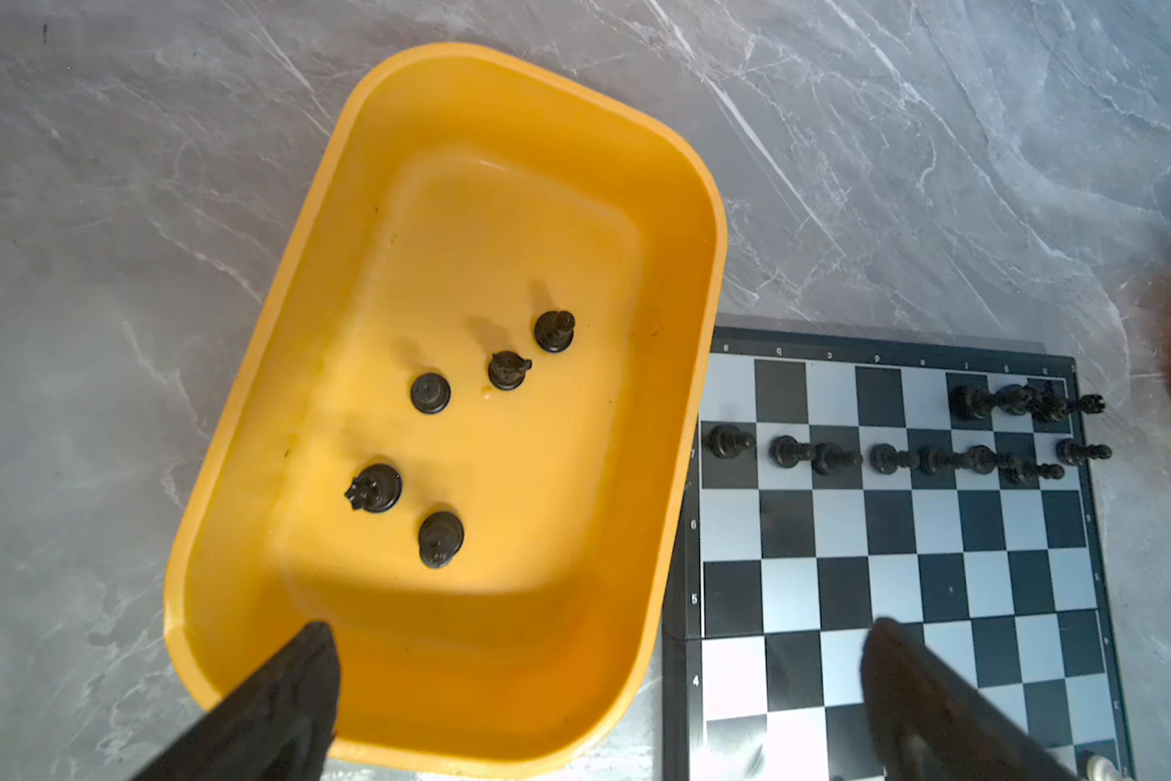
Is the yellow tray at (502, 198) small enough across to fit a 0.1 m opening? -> no
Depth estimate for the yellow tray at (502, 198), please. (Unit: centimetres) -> 28.1 cm
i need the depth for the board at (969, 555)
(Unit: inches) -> 12.0 in
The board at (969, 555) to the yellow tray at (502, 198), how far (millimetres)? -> 316 mm
